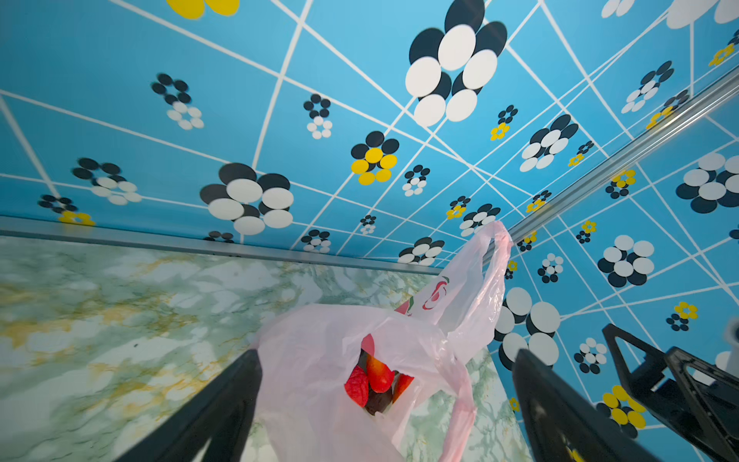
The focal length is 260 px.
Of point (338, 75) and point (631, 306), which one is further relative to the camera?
point (631, 306)

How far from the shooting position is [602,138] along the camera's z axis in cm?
59.6

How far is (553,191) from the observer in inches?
28.17

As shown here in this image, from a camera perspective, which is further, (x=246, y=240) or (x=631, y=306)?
(x=631, y=306)

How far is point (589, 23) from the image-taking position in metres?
0.386

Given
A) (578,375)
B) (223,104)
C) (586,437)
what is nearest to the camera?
(586,437)

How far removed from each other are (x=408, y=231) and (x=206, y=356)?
1.573 feet

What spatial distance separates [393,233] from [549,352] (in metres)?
0.533

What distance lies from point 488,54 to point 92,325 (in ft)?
2.145

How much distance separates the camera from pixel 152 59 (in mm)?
288

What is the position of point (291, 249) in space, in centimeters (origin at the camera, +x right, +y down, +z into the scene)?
(-22.0, 7.5, 61.0)

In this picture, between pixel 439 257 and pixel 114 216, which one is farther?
pixel 439 257

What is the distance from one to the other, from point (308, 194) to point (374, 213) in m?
0.163

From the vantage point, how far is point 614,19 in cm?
39.0

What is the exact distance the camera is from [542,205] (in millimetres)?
755

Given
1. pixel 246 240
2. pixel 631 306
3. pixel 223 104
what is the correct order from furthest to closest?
pixel 631 306, pixel 246 240, pixel 223 104

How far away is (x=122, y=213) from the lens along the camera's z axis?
0.422 meters

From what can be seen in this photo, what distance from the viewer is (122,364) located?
0.343m

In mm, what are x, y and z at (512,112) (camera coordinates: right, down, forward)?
(234, -176, 476)

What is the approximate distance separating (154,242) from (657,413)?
29.39 inches

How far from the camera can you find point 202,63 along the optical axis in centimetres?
30.3

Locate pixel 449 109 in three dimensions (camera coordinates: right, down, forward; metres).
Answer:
(0.110, -0.167, 0.439)

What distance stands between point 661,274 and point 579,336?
0.225 meters
